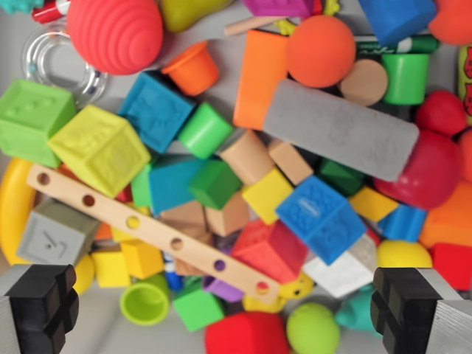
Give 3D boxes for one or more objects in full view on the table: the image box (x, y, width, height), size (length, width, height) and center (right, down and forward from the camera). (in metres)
- orange toy cup: [162, 41, 57, 55], [0.044, 0.038, 0.029], [-0.038, -0.098, 0.350] m

